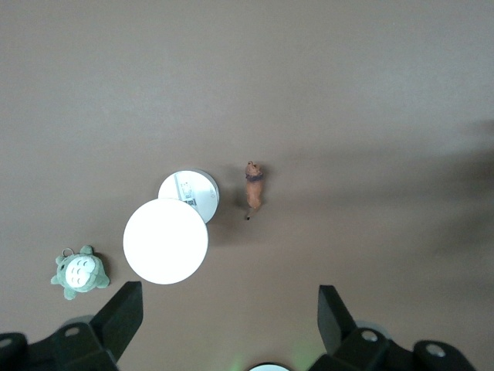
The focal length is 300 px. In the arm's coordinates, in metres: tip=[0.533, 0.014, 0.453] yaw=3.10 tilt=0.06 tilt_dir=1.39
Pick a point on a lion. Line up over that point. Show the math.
Lion: pixel (253, 189)
Where the gripper would land: (246, 187)
Gap right in the image ≈ 0.014 m
Gap up in the image ≈ 0.003 m
Image right, in the arm's axes = (cos(yaw), sin(yaw)) = (cos(3.10), sin(3.10)) = (-0.999, 0.042)
Image up, in the arm's axes = (-sin(yaw), cos(yaw)) = (-0.042, -0.999)
Move = gap right · image right + gap up · image up = 0.014 · (-0.999, 0.042) + 0.003 · (-0.042, -0.999) = (-0.014, -0.002) m
Goal = tip + move = (0.533, 0.014) + (-0.014, -0.002) = (0.519, 0.012) m
Distance to move = √((-0.014)² + (-0.002)²) = 0.014 m
Lined up before the move (within 0.02 m)? 0.014 < 0.02, so yes
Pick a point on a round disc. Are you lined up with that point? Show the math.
Round disc: pixel (166, 240)
Where the gripper would land: (246, 187)
Gap right in the image ≈ -0.107 m
Gap up in the image ≈ -0.042 m
Image right, in the arm's axes = (cos(yaw), sin(yaw)) = (cos(3.10), sin(3.10)) = (-0.999, 0.042)
Image up, in the arm's axes = (-sin(yaw), cos(yaw)) = (-0.042, -0.999)
Move = gap right · image right + gap up · image up = -0.107 · (-0.999, 0.042) + (-0.042) · (-0.042, -0.999) = (0.109, 0.037) m
Goal = tip + move = (0.533, 0.014) + (0.109, 0.037) = (0.642, 0.051) m
Distance to move = √(0.109² + 0.037²) = 0.115 m
Lined up (within 0.02 m)? 0.115 ≥ 0.02, so no
